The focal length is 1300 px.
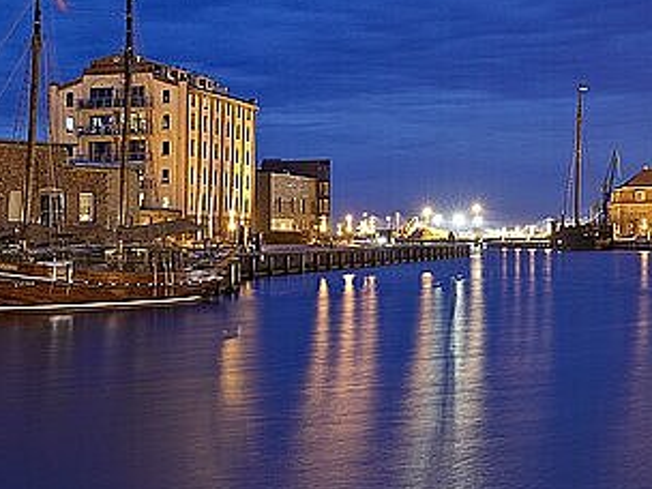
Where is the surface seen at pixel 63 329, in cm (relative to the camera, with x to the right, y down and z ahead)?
(-1054, 340, 5215)

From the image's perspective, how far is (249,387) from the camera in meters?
35.0

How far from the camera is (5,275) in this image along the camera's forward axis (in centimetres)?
5715

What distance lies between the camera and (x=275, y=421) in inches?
1142

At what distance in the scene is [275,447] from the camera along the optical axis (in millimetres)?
25705

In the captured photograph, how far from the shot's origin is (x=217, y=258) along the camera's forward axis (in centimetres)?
7777

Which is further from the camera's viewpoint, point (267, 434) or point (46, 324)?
point (46, 324)

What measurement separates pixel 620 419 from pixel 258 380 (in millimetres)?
10839

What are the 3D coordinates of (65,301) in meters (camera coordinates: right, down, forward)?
(-12.07, 2.63, 60.18)

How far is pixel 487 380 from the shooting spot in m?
37.3

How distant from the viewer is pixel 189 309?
65.4m

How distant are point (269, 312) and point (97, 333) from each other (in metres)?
15.5

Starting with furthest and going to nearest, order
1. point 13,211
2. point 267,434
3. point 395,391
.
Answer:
point 13,211
point 395,391
point 267,434

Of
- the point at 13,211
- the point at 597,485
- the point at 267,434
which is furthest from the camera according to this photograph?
the point at 13,211

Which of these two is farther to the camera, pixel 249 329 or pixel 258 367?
pixel 249 329

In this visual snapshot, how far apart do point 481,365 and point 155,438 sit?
55.9 feet

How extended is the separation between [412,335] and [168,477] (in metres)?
30.5

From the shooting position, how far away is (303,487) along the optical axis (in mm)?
21894

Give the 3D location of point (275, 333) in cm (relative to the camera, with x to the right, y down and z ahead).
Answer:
(-202, 356, 5226)

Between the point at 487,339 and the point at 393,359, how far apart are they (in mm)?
8882

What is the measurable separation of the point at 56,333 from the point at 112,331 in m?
2.49

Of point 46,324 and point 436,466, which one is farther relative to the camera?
point 46,324

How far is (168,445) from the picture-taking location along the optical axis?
25.9 metres
